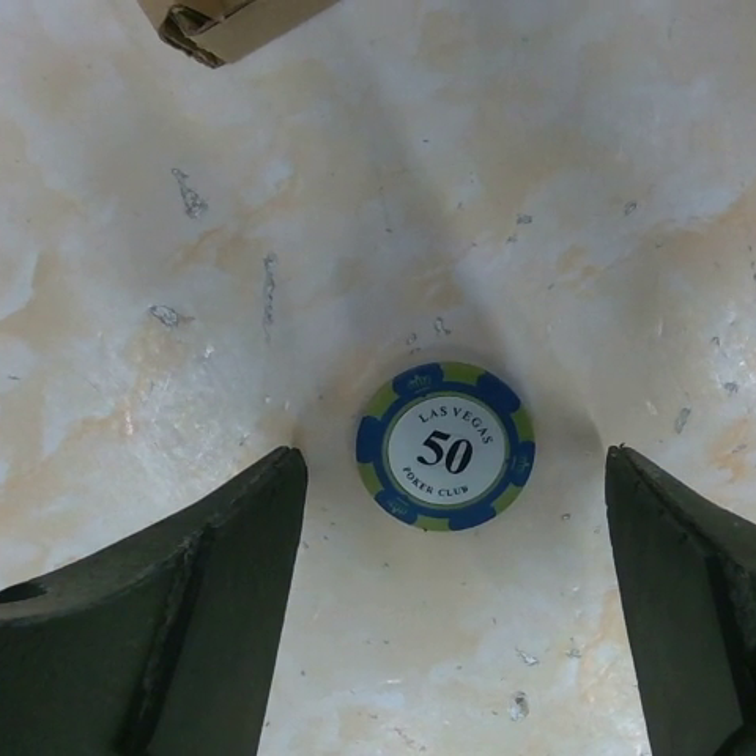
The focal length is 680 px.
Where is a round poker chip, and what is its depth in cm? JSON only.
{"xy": [444, 444], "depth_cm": 15.2}
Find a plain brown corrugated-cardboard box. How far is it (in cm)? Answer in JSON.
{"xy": [218, 30], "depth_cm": 10.8}
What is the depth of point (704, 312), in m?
0.15
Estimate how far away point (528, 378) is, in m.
0.15
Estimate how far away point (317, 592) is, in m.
0.16
